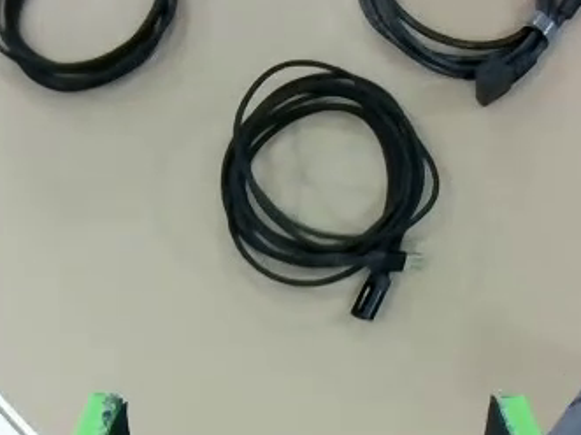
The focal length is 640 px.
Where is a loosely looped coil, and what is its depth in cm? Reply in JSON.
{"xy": [236, 190], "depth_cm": 41.5}
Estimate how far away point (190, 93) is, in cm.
44.1
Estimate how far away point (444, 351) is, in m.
0.41
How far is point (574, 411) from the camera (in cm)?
123.0
